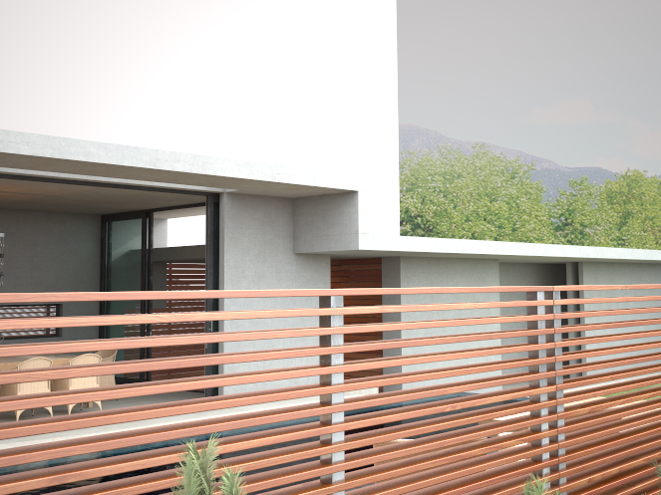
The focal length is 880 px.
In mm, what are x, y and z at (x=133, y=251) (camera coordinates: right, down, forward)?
(-3698, 64, 16945)

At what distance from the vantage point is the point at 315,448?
3.87 metres

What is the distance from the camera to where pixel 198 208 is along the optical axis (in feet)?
54.3

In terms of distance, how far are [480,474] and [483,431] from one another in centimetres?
31

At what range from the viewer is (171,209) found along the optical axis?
16235 millimetres

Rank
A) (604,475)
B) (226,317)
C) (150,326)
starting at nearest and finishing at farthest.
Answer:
(226,317) → (604,475) → (150,326)

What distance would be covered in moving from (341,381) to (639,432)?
3.02m

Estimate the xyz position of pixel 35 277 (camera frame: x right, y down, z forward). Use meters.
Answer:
(-5.42, 0.54, 16.76)

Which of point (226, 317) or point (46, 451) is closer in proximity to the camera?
point (46, 451)

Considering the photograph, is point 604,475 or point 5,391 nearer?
point 604,475

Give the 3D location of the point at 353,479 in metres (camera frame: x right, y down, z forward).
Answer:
(0.11, 1.04, 4.04)

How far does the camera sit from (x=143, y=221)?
16714 mm

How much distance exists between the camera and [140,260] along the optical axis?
1677 cm

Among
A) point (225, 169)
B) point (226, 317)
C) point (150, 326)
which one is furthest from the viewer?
point (150, 326)

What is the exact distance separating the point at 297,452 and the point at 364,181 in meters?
10.3

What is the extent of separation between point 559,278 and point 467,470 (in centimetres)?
1984

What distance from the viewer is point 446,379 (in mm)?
17546

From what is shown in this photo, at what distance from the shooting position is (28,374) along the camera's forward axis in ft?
9.72

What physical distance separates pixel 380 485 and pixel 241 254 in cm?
990

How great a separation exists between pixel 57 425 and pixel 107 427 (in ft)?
30.1

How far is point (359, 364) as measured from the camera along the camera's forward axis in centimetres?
407

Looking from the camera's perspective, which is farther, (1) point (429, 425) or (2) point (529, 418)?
(2) point (529, 418)

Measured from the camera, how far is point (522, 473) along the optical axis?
497cm
